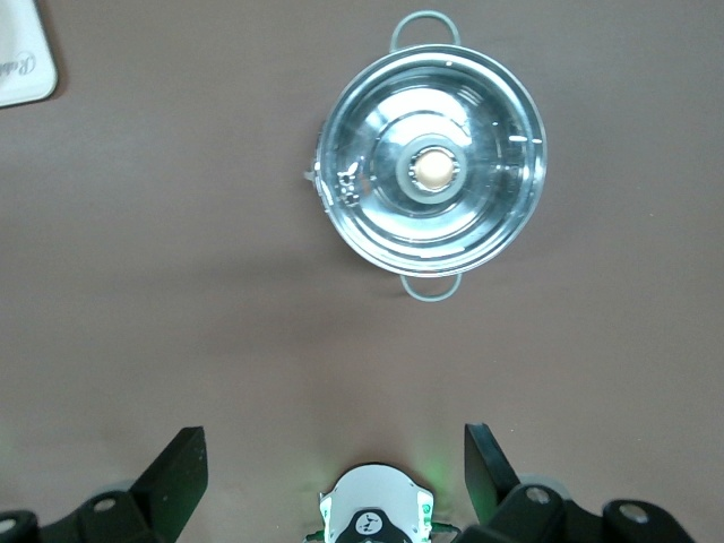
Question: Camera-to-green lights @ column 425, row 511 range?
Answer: 69.9 cm

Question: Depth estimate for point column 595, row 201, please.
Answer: 59.5 cm

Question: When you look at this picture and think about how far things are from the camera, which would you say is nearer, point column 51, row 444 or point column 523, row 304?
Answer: point column 523, row 304

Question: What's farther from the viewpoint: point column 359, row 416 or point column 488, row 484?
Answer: point column 359, row 416

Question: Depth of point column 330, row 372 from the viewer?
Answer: 68.3 cm

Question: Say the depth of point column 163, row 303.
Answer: 66.8 cm

